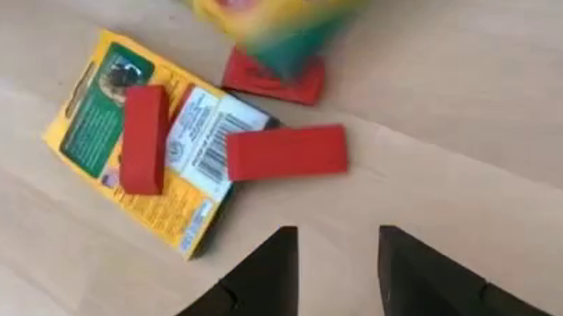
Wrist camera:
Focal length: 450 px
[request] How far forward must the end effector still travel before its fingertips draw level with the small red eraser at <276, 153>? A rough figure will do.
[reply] approx. 8 cm
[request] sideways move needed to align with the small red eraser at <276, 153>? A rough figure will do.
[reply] 2 cm to the left
